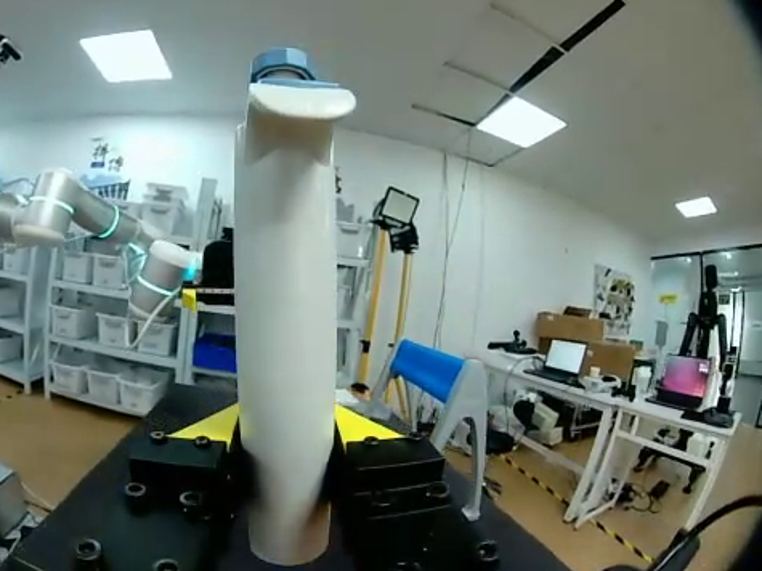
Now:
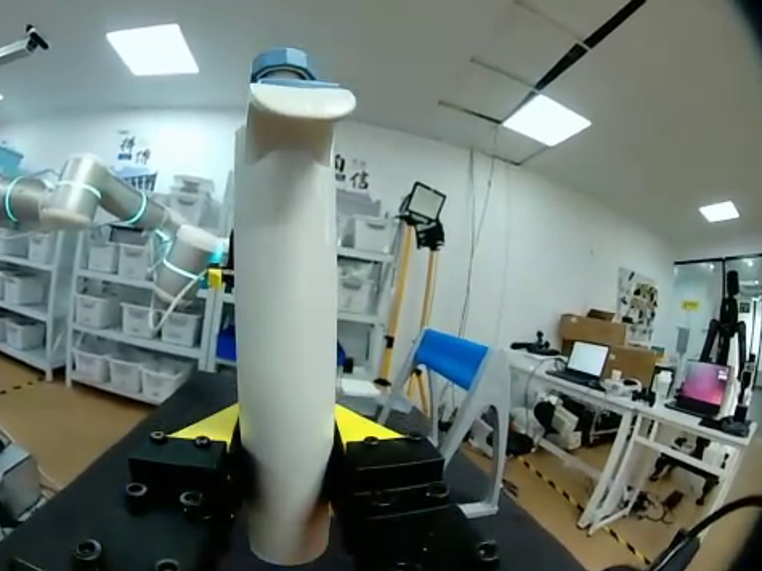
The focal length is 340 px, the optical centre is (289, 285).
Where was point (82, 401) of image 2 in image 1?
[60, 415]
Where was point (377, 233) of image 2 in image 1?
[351, 238]
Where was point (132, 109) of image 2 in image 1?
[105, 116]
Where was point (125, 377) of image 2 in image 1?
[103, 388]
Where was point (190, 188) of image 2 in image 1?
[163, 196]
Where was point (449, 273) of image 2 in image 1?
[424, 276]
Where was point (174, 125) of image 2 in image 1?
[146, 132]
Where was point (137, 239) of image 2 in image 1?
[110, 250]
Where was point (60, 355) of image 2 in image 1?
[37, 367]
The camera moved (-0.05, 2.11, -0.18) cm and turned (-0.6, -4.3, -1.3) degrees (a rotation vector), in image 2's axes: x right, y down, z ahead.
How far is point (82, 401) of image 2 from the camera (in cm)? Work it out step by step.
In image 1: (60, 415)
Lens distortion: too large to triangulate
Estimated depth ≈ 206.8 cm
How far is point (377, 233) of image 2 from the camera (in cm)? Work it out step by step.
In image 1: (351, 238)
Lens distortion: small
Without the rotation = (351, 238) rotated by (0.6, 4.3, 1.3) degrees = (379, 235)
Shift in x = 379 - 377 = 2 px, too small to triangulate
Estimated depth ≈ 221.3 cm
